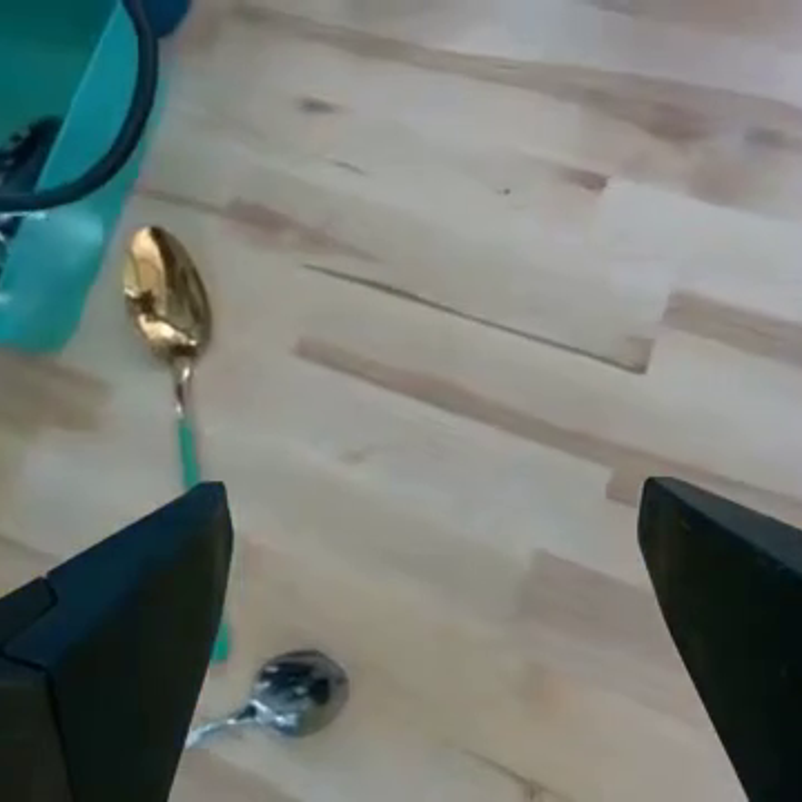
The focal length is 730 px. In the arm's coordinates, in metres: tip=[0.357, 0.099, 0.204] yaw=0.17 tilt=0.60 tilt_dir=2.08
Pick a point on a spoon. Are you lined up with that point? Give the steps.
Spoon: at (301, 682)
Where the gripper would land, going straight down: (515, 538)
Error right in the picture ≈ -0.086 m
Error up in the picture ≈ -0.058 m
Picture right, in the arm's axes = (cos(yaw), sin(yaw)) = (cos(0.17), sin(0.17)) = (0.986, 0.169)
Picture up, in the arm's axes = (-sin(yaw), cos(yaw)) = (-0.169, 0.986)
Move = error right * picture right + error up * picture up = -0.086 * (0.986, 0.169) + (-0.058) * (-0.169, 0.986) = (-0.075, -0.072) m
Goal = tip + move = (0.357, 0.099) + (-0.075, -0.072) = (0.282, 0.027) m
Distance to move = sqrt((-0.075)^2 + (-0.072)^2) = 0.104 m
Lined up (within 0.02 m)? 0.104 >= 0.02, so no
